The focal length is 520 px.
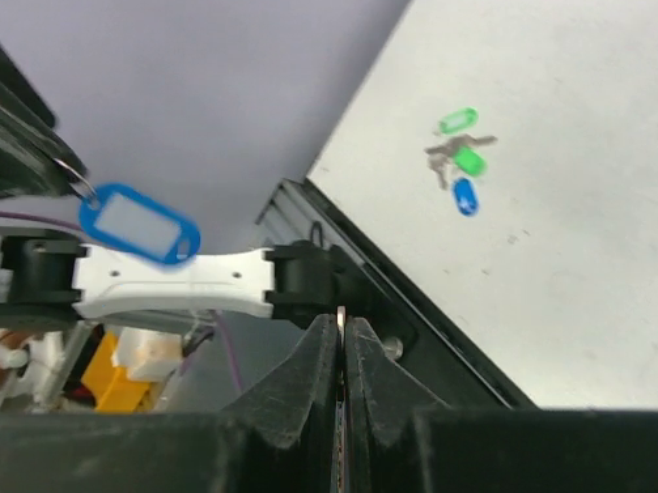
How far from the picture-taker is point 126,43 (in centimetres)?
64.0

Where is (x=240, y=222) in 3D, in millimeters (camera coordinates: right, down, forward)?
(-146, -38, 861)

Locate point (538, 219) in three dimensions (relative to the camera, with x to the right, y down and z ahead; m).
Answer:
(0.210, -0.028, 0.508)

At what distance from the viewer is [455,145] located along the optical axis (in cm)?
61.0

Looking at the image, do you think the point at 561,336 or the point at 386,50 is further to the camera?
the point at 386,50

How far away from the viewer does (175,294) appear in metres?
0.53

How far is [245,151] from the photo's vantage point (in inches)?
31.21

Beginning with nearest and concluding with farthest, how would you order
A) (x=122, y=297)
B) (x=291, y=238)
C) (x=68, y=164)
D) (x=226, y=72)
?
1. (x=68, y=164)
2. (x=122, y=297)
3. (x=226, y=72)
4. (x=291, y=238)

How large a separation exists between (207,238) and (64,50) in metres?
0.34

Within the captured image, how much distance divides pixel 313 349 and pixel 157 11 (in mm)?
643

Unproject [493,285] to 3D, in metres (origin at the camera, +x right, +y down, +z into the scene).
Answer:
(0.171, 0.041, 0.525)

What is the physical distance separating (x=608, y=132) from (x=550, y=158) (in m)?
0.06

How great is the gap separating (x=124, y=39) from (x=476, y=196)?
461 millimetres

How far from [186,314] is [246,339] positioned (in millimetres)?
126

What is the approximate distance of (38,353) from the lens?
1.35 meters

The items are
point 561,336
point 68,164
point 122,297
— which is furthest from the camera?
point 122,297

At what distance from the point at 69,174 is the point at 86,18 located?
0.53 meters

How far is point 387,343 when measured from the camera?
1.973 feet

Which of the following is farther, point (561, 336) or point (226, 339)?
point (226, 339)

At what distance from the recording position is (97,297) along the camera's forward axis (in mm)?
508

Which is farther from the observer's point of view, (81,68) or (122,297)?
(81,68)

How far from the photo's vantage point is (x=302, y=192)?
81.5 cm

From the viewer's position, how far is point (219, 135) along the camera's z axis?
760mm
